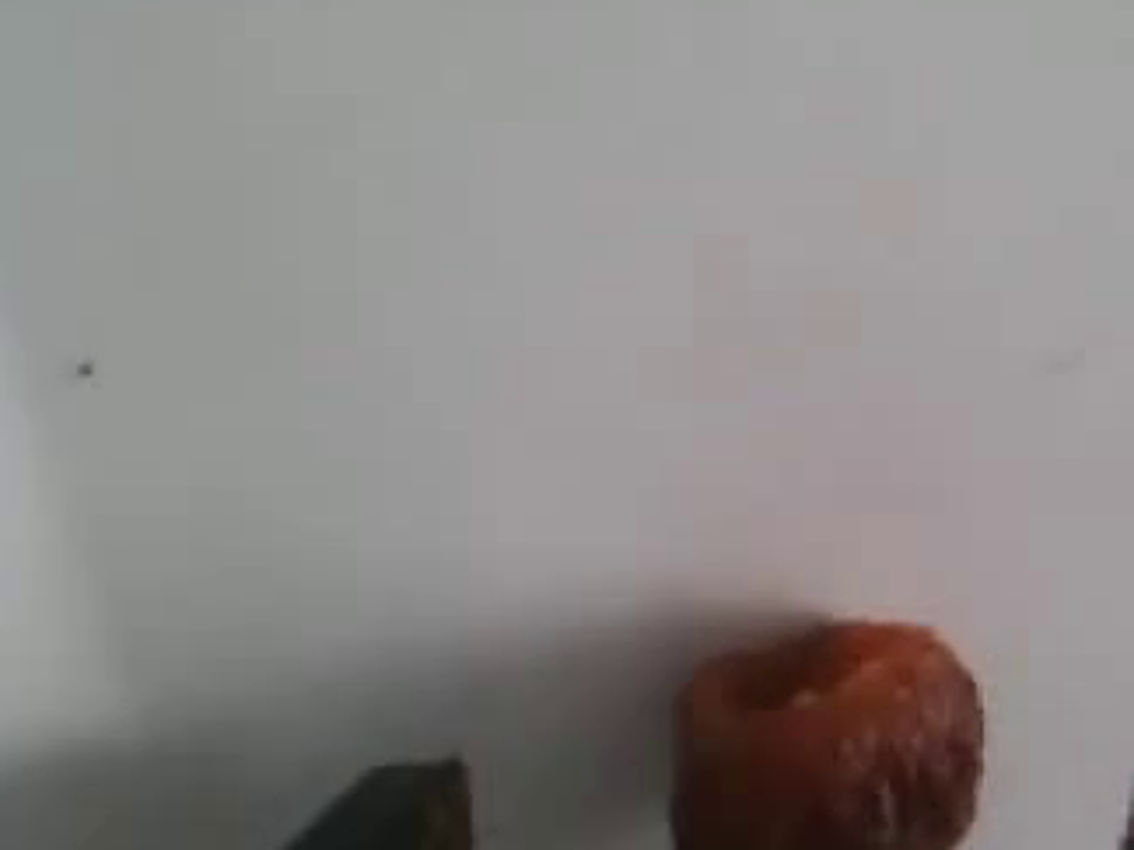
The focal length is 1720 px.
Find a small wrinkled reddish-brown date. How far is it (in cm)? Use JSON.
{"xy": [831, 743], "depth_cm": 11.9}
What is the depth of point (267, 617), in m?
0.128
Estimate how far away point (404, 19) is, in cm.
11.2
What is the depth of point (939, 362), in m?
0.127
